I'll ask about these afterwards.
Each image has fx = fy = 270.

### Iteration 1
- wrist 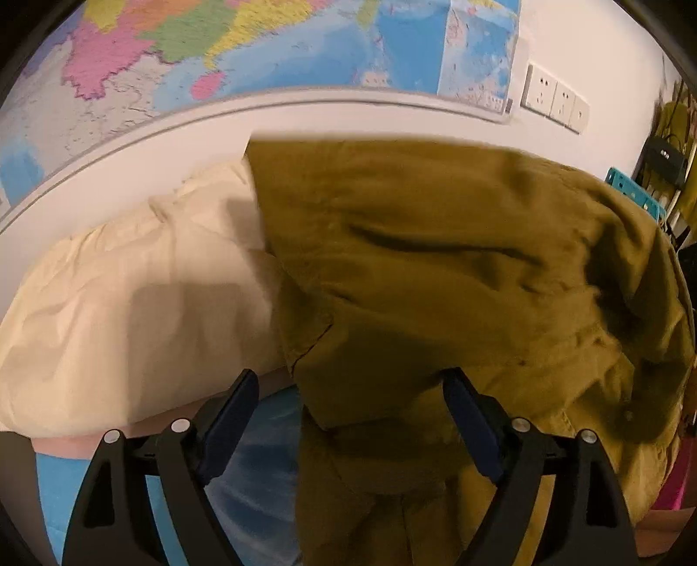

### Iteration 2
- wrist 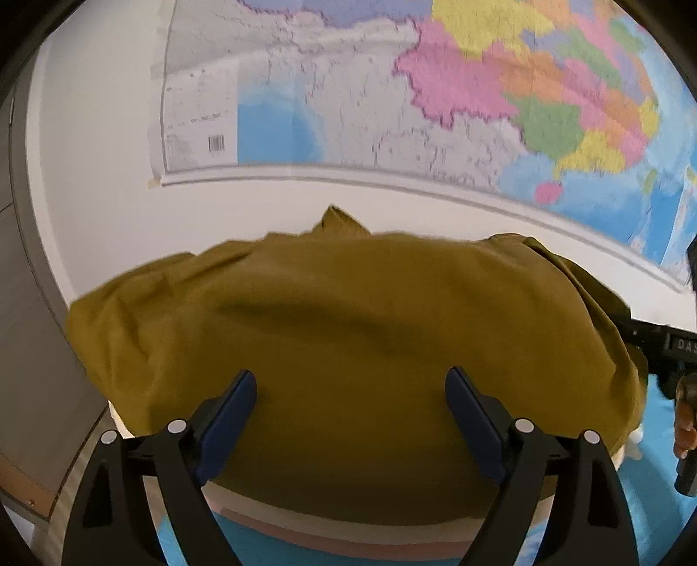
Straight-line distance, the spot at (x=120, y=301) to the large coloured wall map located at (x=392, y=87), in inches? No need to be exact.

12

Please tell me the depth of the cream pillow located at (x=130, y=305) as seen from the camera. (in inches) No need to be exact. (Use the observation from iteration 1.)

5

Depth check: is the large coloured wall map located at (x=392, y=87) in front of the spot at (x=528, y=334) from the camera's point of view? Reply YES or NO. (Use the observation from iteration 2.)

NO.

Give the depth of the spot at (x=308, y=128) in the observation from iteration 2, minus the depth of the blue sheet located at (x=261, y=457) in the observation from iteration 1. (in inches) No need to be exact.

3

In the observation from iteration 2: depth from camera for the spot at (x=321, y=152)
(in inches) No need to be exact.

10

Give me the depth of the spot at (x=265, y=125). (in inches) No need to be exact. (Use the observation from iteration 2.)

9

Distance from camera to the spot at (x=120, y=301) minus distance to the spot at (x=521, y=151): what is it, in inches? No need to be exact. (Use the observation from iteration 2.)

-2

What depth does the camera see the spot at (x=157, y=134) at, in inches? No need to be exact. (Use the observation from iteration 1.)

8

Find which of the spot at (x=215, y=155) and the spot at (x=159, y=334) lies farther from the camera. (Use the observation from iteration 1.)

spot at (x=215, y=155)

